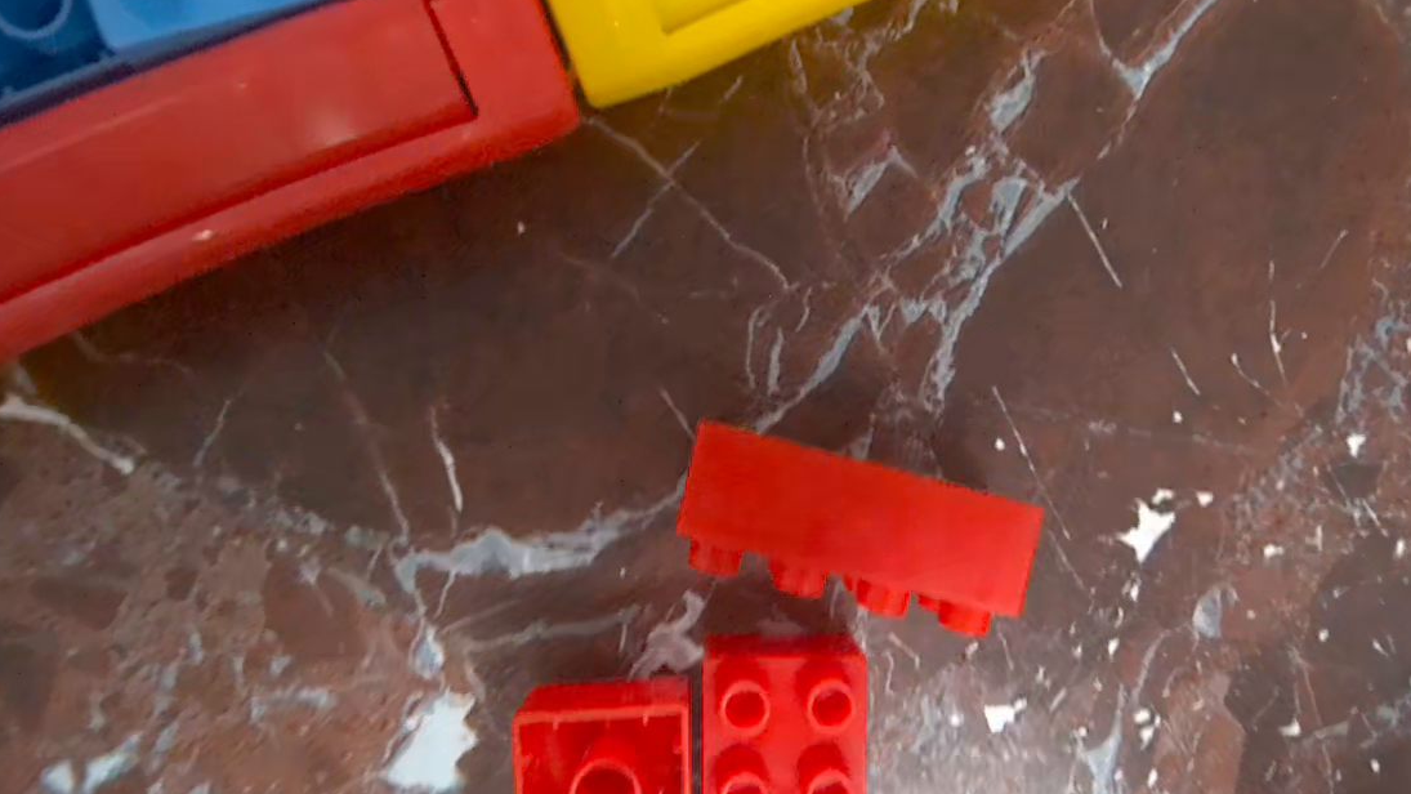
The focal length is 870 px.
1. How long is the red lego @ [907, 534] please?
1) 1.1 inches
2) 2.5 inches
2
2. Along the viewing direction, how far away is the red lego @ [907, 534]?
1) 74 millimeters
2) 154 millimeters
2
